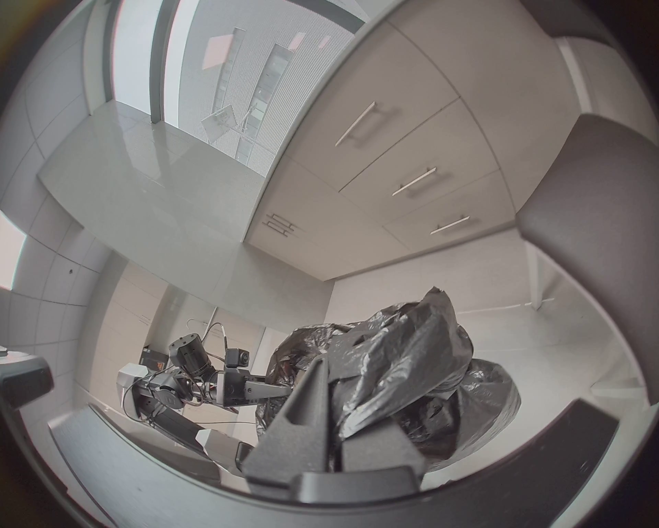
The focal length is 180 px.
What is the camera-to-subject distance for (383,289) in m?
0.97

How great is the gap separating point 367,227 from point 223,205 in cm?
94.1

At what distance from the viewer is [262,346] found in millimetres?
2099

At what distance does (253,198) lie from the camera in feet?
3.81

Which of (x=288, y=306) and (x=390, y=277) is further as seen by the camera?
(x=288, y=306)

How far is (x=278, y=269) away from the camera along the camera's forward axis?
46.95 inches

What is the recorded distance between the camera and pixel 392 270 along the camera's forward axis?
976 millimetres

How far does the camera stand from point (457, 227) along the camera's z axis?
55.0 cm

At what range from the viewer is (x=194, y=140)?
95.9 cm

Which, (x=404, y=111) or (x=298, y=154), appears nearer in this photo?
(x=404, y=111)

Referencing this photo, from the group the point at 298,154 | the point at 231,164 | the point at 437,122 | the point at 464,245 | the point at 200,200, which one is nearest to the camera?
the point at 437,122

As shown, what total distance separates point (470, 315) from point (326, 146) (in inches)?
28.99

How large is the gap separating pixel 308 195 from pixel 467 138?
527mm

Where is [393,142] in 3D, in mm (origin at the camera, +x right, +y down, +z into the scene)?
(164, -307, 383)

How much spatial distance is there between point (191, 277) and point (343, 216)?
90.3 cm

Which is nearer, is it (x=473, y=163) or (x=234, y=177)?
(x=473, y=163)

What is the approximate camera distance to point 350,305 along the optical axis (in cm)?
113.5

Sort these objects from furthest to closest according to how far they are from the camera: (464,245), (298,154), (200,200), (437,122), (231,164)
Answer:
(231,164), (200,200), (464,245), (298,154), (437,122)

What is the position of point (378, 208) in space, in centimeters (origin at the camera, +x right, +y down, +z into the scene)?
(17.6, -19.6, 60.5)

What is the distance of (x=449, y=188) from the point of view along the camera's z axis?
43.8 cm

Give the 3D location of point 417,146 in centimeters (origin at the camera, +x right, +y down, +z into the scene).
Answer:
(22.4, -29.5, 37.1)

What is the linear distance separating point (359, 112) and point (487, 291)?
0.70m

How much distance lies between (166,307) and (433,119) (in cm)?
306.6
